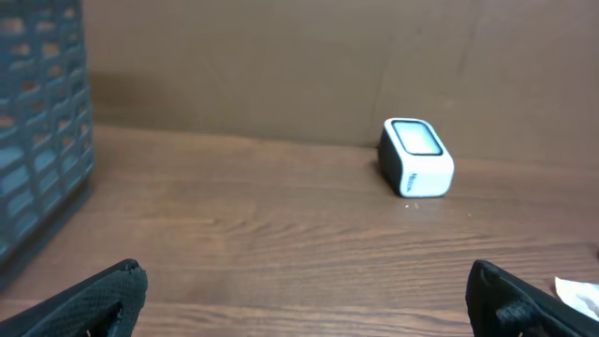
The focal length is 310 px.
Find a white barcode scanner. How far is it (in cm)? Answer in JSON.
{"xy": [415, 157], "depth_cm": 46.0}
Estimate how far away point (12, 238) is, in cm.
25.9
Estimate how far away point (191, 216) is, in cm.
38.3
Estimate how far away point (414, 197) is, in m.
0.478
